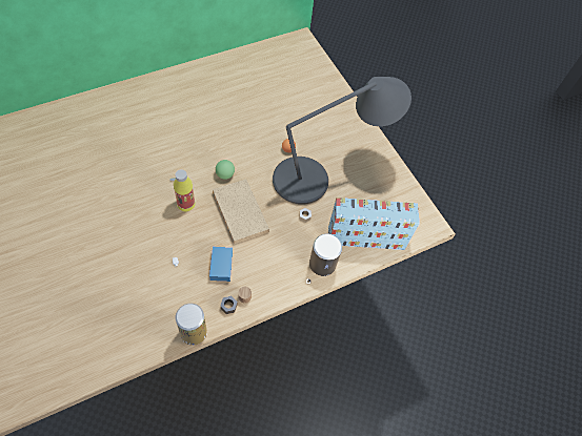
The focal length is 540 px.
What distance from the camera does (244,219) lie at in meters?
1.505

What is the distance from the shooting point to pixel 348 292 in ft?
7.980

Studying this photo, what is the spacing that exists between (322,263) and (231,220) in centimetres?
29.2

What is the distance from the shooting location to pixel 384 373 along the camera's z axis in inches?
89.11

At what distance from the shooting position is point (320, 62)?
1.859 metres

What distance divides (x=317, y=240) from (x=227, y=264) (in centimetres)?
24.5

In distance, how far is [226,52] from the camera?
1.853 m

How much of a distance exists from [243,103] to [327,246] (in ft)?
2.040

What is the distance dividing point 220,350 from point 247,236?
0.941 m

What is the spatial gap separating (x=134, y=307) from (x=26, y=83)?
770mm

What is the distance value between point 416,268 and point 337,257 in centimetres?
123.6

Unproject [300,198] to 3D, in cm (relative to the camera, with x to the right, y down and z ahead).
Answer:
(2.7, -5.7, 155.6)

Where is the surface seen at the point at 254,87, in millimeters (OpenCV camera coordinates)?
(-121, -429, 1780)

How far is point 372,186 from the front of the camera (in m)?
1.616

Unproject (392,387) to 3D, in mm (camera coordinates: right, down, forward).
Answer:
(412, 691, 2238)

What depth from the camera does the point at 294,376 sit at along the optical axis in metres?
2.229

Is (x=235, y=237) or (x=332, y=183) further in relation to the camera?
(x=332, y=183)

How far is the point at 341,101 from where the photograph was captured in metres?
1.348

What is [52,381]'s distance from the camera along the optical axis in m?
1.271
